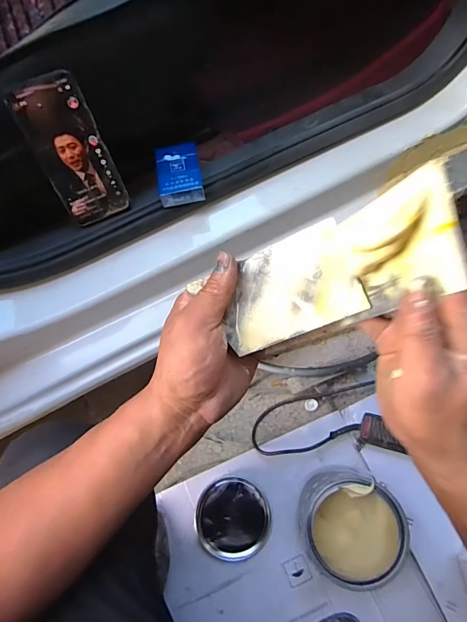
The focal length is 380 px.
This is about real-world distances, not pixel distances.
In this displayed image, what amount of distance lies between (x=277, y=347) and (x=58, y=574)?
1.799 ft

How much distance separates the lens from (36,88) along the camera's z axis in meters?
0.41

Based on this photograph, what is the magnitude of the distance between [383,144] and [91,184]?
16.29 inches

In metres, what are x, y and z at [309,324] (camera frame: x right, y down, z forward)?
(0.060, 0.010, 0.304)

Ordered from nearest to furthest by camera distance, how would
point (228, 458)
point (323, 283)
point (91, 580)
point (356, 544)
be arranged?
point (323, 283)
point (91, 580)
point (356, 544)
point (228, 458)

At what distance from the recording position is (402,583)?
2.148 ft

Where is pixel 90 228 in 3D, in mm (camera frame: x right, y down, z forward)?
(-188, -108, 503)

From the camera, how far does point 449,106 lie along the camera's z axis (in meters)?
0.55

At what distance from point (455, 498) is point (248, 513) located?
50.0cm

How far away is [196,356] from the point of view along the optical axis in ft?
0.95

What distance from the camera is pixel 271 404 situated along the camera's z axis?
776 millimetres

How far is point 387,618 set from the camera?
64.3cm

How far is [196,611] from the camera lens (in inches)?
25.81

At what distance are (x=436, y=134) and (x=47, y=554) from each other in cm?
67.8

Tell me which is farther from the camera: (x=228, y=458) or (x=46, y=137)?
(x=228, y=458)

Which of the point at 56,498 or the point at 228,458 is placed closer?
the point at 56,498

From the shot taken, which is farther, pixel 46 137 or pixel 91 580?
pixel 46 137

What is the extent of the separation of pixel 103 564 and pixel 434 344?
0.36 meters

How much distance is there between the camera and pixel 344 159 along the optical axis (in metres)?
0.56

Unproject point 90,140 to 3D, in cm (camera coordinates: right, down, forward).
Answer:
(-16.6, -19.8, 44.6)

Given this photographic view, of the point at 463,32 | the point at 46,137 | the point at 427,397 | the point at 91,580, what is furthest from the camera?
the point at 463,32

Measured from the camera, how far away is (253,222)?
536mm

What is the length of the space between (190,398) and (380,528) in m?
0.51
